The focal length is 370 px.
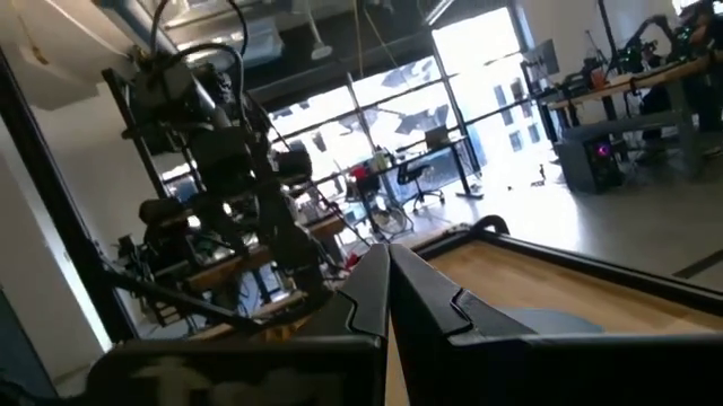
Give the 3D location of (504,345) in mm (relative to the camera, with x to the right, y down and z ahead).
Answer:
(17, 17, 44)

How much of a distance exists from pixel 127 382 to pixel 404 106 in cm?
475.0

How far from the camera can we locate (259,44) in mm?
4120

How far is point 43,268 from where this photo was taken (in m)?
3.19

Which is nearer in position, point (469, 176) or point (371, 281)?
point (371, 281)

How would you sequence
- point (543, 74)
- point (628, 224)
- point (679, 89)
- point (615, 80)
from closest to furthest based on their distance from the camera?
point (628, 224), point (679, 89), point (615, 80), point (543, 74)

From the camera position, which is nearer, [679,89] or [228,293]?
[228,293]

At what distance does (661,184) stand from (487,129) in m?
2.18

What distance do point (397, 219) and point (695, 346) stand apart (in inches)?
151.16

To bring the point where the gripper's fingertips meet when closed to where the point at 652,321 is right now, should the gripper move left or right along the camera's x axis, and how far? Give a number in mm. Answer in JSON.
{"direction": "right", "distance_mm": 286}

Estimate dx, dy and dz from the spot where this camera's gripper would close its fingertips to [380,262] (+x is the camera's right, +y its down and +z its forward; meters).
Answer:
(-0.006, -0.003, -0.018)

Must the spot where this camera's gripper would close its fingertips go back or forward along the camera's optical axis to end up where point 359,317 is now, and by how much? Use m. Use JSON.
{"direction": "back", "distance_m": 0.044}

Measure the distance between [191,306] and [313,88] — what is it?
4.13 metres

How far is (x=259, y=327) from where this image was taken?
0.72 meters

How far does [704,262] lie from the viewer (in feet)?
5.50

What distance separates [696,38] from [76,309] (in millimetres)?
5447

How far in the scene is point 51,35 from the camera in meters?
2.99

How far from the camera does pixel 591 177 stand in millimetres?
2981

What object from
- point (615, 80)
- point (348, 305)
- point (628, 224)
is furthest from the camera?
point (615, 80)

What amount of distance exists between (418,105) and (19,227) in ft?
13.73

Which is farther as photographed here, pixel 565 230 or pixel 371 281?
pixel 565 230

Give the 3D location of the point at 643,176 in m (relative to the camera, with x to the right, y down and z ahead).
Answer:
(2.288, -0.199, 2.951)

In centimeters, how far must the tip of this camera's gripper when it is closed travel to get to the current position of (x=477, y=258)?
62.3

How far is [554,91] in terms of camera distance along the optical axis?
352.3 cm

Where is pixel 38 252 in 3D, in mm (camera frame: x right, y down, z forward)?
(-2798, 446, 3188)

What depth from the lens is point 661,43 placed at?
2891 mm

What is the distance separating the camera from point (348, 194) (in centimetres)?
392.3
